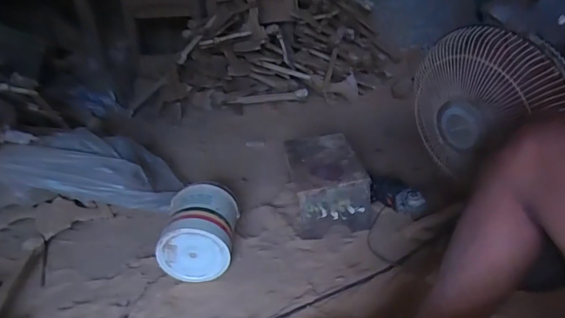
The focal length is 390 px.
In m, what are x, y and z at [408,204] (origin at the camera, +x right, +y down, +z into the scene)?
(0.348, 0.125, 1.067)

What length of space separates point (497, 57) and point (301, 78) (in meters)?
1.229

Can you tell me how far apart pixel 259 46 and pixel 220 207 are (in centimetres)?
96.1

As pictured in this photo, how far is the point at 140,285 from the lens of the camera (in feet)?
3.171

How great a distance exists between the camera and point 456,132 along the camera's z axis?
0.732 metres

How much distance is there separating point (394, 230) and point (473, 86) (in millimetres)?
513

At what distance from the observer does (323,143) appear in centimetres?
120.3

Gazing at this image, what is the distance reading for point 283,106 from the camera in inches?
69.18

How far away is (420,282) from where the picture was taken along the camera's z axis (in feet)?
2.893

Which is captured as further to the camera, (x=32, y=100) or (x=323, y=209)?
(x=32, y=100)

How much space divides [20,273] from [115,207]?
0.291m

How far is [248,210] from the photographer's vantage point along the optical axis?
122.3 cm

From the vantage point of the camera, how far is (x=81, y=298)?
96.2cm

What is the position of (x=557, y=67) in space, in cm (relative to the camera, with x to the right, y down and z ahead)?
(42.8, -14.2, 59.8)

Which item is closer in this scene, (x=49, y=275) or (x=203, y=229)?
(x=203, y=229)

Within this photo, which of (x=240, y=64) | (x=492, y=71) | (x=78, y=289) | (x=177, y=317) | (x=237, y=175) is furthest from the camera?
(x=240, y=64)

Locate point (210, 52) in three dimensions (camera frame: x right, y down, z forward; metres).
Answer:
(-0.319, -0.474, 1.715)

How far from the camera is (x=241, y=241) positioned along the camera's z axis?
1.076 meters

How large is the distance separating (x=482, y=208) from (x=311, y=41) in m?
1.553

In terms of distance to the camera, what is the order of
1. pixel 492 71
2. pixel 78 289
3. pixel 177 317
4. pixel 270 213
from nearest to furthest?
pixel 492 71 → pixel 177 317 → pixel 78 289 → pixel 270 213

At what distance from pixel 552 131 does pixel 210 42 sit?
1.399 meters

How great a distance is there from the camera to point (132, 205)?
46.07 inches

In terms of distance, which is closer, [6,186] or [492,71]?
[492,71]
